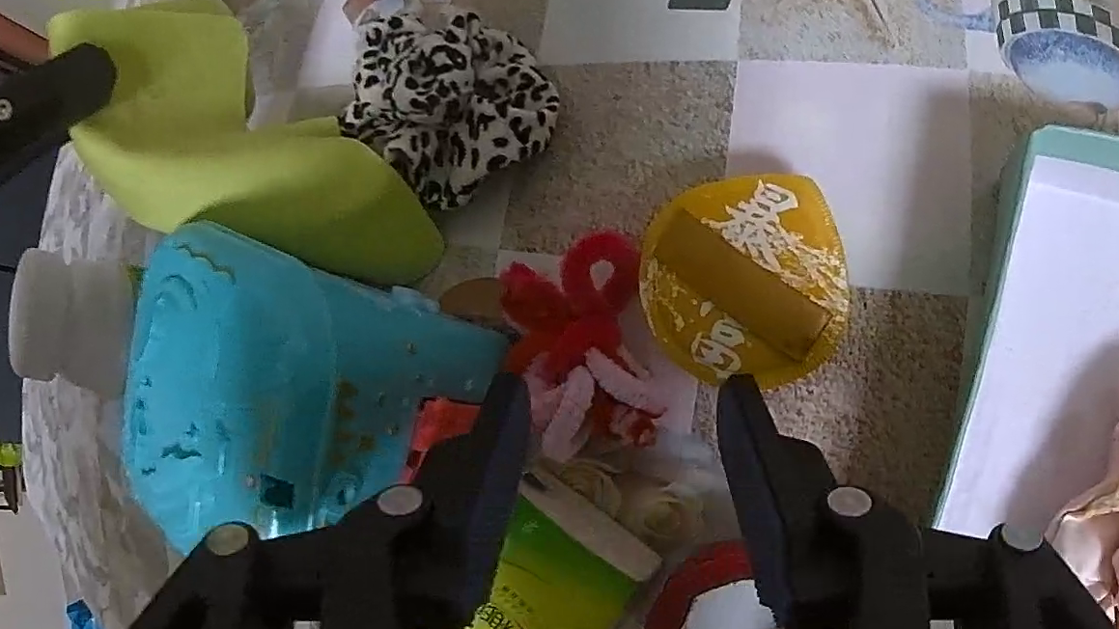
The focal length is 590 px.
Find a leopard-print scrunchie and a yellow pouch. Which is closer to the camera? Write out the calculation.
Leopard-print scrunchie: pixel (452, 108), depth: about 16.1 cm
Yellow pouch: pixel (747, 291), depth: about 13.2 cm
Depths: 13.2 < 16.1
Closer to the camera: yellow pouch
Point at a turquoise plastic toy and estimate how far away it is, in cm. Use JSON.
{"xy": [258, 374], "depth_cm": 9.3}
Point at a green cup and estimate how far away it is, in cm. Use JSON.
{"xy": [538, 605], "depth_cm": 12.7}
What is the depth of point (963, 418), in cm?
9.8
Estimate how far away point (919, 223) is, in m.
0.136
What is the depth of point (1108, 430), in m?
0.103
